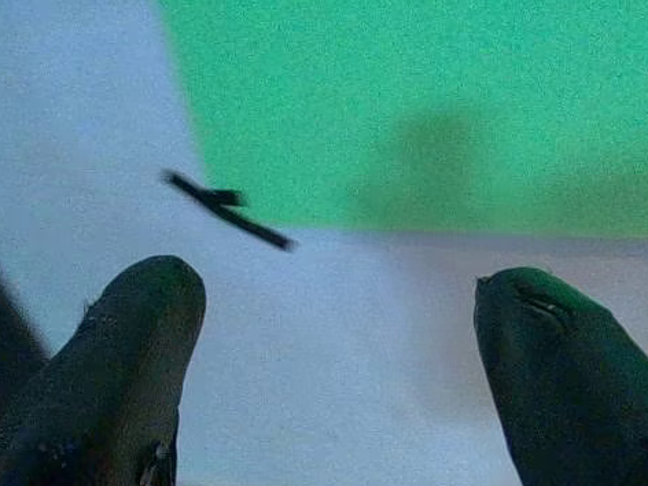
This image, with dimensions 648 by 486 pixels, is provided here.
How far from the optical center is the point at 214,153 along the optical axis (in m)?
0.423

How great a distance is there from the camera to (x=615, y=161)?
14.35 inches

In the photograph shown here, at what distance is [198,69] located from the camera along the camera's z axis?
0.380 metres

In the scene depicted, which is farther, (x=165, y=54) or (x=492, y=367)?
(x=165, y=54)

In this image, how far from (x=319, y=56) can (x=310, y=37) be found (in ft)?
0.043

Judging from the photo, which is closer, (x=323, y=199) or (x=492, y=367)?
(x=492, y=367)

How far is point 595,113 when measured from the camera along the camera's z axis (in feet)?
1.141

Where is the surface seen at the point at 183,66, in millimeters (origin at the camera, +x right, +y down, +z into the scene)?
(-97, -121, 380)

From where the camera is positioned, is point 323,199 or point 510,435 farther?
point 323,199

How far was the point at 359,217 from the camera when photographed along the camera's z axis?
43.6 cm

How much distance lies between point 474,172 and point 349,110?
96mm

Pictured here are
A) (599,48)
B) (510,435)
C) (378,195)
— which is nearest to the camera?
(510,435)

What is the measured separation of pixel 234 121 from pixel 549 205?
0.752 feet

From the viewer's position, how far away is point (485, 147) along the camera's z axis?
1.236 feet

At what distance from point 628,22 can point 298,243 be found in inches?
10.83

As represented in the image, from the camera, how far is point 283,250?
1.586ft

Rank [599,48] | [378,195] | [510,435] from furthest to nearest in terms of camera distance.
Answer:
1. [378,195]
2. [599,48]
3. [510,435]

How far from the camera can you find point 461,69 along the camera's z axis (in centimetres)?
34.7

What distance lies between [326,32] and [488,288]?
0.940ft

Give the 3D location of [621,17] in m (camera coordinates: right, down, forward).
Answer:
(0.161, -0.123, 0.312)

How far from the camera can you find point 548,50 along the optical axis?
12.99 inches

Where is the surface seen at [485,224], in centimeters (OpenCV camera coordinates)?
(11.7, -1.3, 41.4)
